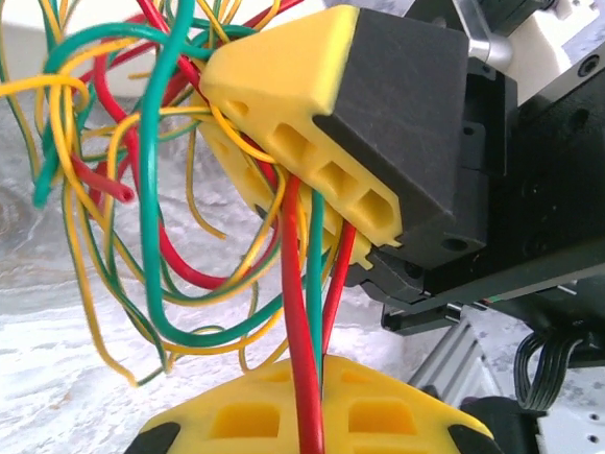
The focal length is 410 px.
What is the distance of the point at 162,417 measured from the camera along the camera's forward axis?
0.216 ft

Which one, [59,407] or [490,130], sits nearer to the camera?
[490,130]

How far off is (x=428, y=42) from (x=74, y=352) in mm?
261

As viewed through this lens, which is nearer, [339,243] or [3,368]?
[339,243]

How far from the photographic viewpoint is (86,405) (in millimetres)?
246

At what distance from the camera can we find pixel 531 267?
0.276 feet

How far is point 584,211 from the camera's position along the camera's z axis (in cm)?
7.6

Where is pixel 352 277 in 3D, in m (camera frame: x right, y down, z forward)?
(0.015, 0.015, 0.120)

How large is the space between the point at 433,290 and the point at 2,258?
25.4 cm

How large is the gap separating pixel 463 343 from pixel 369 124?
0.666 metres

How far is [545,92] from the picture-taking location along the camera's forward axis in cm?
11.1

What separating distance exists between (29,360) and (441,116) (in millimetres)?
258

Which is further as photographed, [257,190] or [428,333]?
[428,333]

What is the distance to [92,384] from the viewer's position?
0.831 feet

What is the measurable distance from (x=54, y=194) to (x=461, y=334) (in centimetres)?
61.6

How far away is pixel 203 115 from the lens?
0.338 ft

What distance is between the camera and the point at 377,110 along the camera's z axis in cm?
8.8

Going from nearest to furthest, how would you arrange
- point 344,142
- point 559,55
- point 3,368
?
point 344,142, point 559,55, point 3,368

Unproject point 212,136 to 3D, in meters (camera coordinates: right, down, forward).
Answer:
(-0.024, -0.024, 0.109)

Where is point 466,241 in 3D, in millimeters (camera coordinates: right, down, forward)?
(37, 3, 92)

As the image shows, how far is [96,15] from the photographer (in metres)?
0.359

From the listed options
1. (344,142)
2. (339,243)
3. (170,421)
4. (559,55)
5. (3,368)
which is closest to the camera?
(170,421)

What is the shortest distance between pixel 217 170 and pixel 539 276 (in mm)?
351
